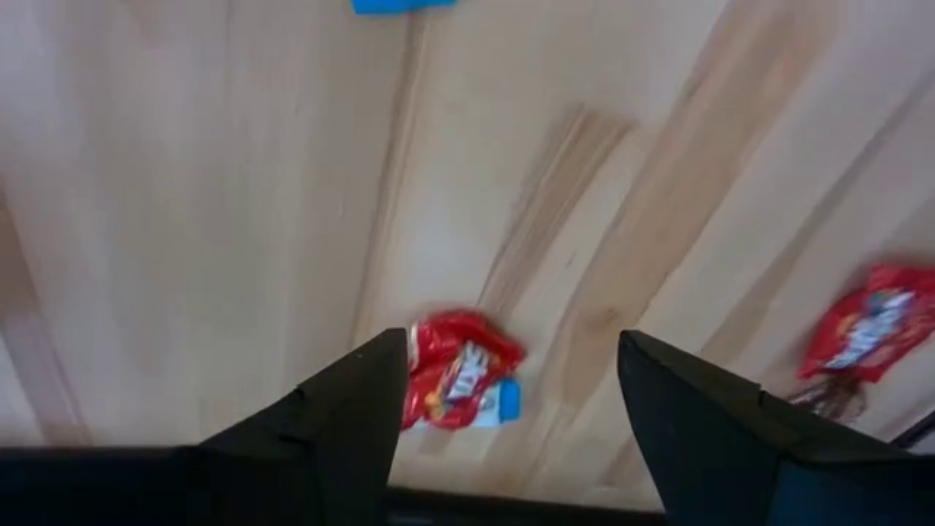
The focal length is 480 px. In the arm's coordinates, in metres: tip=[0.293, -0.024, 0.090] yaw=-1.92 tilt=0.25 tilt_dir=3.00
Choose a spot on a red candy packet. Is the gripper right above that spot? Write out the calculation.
Red candy packet: pixel (465, 355)
Where the gripper would land: (484, 178)
Offset right in the image ≈ -0.009 m
Offset up in the image ≈ -0.085 m
Image right, in the arm's axes = (cos(yaw), sin(yaw)) = (cos(-1.92), sin(-1.92)) = (-0.342, -0.940)
Image up, in the arm's axes = (-sin(yaw), cos(yaw)) = (0.940, -0.342)
Move = offset right * image right + offset up * image up = -0.009 * (-0.342, -0.940) + (-0.085) * (0.940, -0.342) = (-0.077, 0.038) m
New position = tip + move = (0.293, -0.024) + (-0.077, 0.038) = (0.216, 0.014) m
Distance to move = sqrt((-0.077)^2 + 0.038^2) = 0.086 m
Lined up (within 0.02 m)? 0.086 >= 0.02, so no
